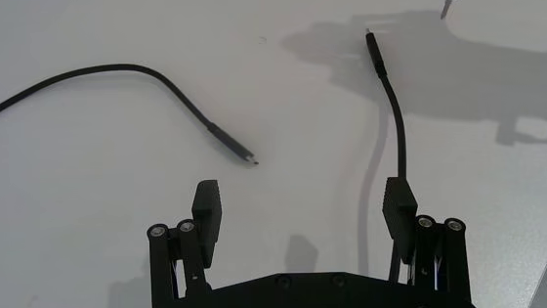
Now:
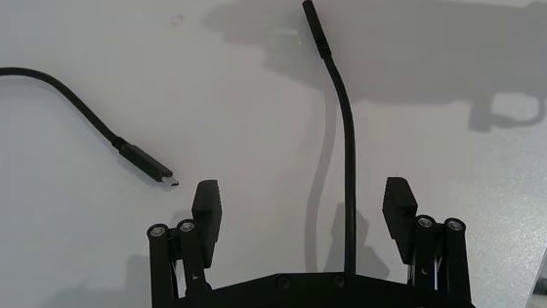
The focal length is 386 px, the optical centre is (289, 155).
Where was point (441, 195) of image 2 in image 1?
[471, 192]
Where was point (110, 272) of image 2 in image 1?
hidden
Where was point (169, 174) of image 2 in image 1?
[251, 155]
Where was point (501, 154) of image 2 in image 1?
[522, 166]
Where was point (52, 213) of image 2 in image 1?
[158, 176]
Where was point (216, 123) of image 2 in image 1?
[290, 120]
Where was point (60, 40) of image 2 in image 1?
[168, 47]
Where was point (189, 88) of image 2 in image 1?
[269, 91]
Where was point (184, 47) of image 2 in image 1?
[265, 60]
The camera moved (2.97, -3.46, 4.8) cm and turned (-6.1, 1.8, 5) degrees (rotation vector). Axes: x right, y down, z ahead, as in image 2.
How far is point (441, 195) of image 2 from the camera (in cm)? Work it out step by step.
Match in image 1: (471, 192)
Lens distortion: small
Corrected for the turn = (471, 192) rotated by (6.1, -1.8, -5) degrees = (457, 135)
Shift in y = 135 - 195 = -60 px
Pixels from centre = 135 - 155 = -20 px
Depth = (focal length * move down - pixels from centre * move ahead) / shift = (386 * (-3.46) - (-20) * 4.8) / (-60) = (-1335.56 - (-96)) / (-60) = -1239.56 / (-60) = 20.7 cm
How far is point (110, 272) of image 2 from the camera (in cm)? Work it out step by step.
Match in image 1: hidden, so can't triangulate
Estimated depth ≈ 18.2 cm
